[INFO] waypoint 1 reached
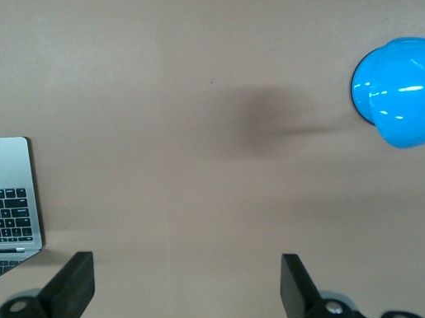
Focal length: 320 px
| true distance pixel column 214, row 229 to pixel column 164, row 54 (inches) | 12.8 |
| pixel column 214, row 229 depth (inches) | 23.4 |
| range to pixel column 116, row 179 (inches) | 22.6 |
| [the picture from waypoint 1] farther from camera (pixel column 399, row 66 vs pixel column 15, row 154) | pixel column 15, row 154 |
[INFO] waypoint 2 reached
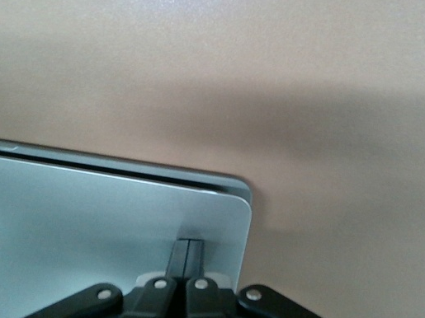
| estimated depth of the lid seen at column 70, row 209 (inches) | 6.6 |
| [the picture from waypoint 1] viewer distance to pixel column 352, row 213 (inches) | 23.2 |
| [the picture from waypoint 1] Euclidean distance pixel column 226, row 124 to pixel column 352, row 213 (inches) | 11.2 |
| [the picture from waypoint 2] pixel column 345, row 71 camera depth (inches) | 5.9 |
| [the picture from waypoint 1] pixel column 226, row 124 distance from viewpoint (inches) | 21.9 |
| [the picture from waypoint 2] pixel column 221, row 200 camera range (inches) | 6.5 |
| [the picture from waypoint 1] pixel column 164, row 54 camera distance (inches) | 20.9 |
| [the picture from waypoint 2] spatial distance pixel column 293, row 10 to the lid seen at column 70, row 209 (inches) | 5.8 |
